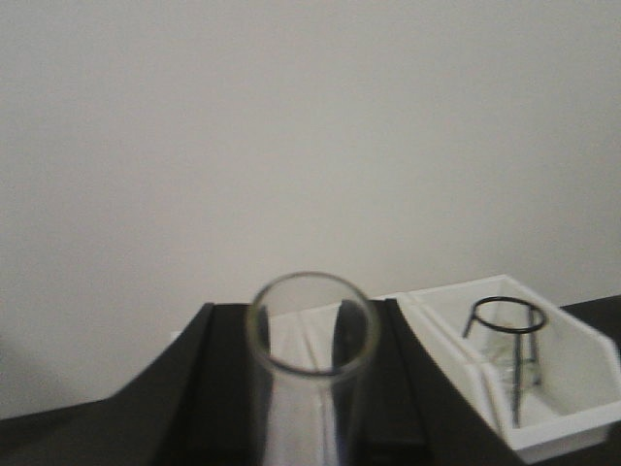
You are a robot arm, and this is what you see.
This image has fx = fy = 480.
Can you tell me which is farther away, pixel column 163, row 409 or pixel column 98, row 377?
pixel column 98, row 377
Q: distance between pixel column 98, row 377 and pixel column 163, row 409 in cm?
66.8
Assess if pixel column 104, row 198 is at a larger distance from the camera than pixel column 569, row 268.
No.
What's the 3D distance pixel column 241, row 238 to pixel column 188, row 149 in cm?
13.9
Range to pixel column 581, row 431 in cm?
50.3
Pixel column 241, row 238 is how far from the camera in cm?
65.5
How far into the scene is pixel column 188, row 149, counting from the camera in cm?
60.8
